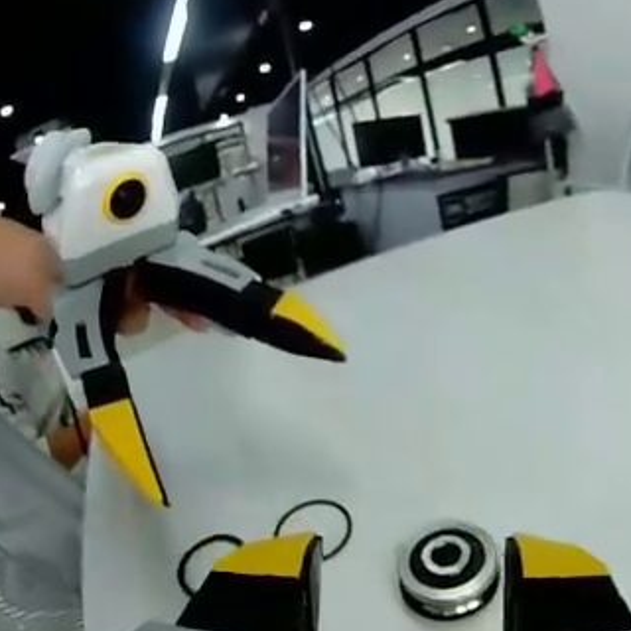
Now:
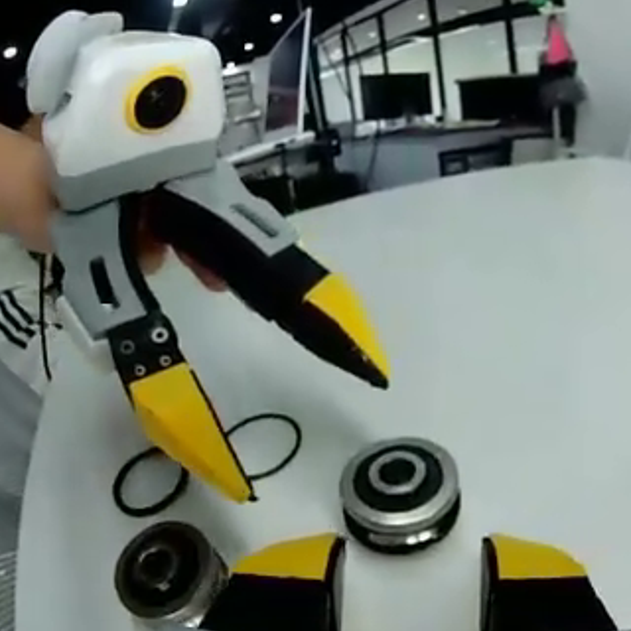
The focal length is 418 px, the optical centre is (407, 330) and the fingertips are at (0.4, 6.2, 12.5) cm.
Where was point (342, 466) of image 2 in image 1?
[392, 545]
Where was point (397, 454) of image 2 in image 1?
[444, 539]
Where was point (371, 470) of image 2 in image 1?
[424, 553]
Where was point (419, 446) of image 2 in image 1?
[461, 529]
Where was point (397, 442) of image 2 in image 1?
[442, 526]
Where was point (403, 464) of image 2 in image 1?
[451, 548]
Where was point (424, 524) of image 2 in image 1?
[472, 595]
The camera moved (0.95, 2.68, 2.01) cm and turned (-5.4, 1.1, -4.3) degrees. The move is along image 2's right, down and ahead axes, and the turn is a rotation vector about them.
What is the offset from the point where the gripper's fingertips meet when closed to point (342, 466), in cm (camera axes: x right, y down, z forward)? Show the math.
Match in image 1: (392, 545)
Lens distortion: too large to triangulate
Estimated depth: about 17.1 cm
Right of the camera: about -2.8 cm
Down from the camera: about 5.8 cm
From the fingertips = (right, down, depth) - fingertips = (-2.8, 5.8, 17.1) - (0.4, 6.2, 12.5) = (-3.2, -0.4, 4.6) cm
Between the fingers? no
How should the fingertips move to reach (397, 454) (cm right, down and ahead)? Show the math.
Match in image 1: (444, 539)
Lens distortion: too large to triangulate
Estimated depth: about 14.7 cm
Right of the camera = (x - centre x) * depth / focal length = (397 - 407) * 14.7 / 418 = -0.4 cm
Down from the camera = (y - centre y) * depth / focal length = (454 - 330) * 14.7 / 418 = 4.4 cm
From the fingertips = (right, down, depth) - fingertips = (-0.4, 4.4, 14.7) - (0.4, 6.2, 12.5) = (-0.8, -1.8, 2.2) cm
Between the fingers? no
